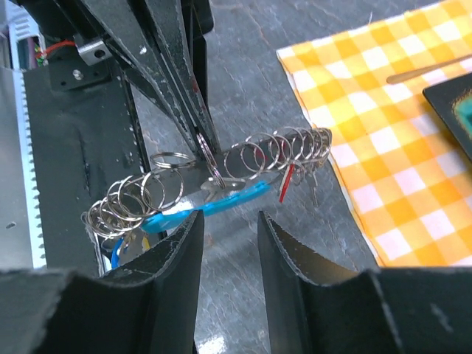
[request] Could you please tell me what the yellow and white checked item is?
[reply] It is a checkered cloth lying flat on the speckled surface.
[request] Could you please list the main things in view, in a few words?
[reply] Black gripper fingers, a robot arm with coiled wire, a checkered cloth, a dark tray, a speckled surface.
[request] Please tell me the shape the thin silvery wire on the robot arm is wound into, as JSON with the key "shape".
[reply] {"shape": "coil"}
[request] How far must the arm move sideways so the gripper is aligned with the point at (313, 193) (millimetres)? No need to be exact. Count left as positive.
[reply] -85
